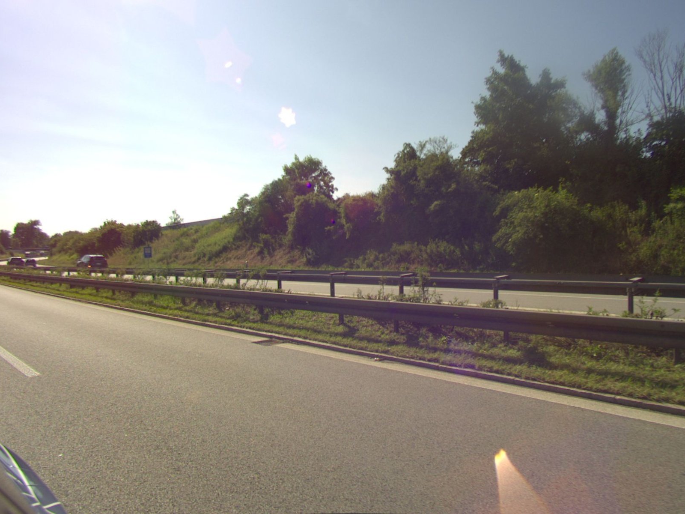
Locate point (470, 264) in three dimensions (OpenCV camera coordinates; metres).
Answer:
(7.39, 0.38, 24.36)

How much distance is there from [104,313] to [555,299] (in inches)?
517

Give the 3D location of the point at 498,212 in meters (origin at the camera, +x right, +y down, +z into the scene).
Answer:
(8.47, -2.35, 22.84)

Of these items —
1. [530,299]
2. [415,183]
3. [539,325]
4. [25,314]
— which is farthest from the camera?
[415,183]

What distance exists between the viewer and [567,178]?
26126 millimetres

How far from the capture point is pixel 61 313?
45.6ft

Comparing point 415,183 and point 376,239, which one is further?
point 376,239

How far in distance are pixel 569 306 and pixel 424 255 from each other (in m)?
18.1

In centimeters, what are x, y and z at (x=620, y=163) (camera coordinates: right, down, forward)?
(1573, -512, 2367)

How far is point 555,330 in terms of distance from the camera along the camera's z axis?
5323mm

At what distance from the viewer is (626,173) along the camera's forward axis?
22.1 metres

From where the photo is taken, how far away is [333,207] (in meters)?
41.5

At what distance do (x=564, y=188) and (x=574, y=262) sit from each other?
5498 mm

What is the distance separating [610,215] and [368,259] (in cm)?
1508

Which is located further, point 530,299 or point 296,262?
point 296,262

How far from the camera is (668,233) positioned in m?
19.5

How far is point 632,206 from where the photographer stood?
73.1 feet

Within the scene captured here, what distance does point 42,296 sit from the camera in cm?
2142

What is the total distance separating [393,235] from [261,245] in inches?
672

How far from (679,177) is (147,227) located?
236 ft

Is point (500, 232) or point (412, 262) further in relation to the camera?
point (412, 262)

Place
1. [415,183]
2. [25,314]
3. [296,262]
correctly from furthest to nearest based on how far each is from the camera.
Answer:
1. [296,262]
2. [415,183]
3. [25,314]

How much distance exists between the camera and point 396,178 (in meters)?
30.6
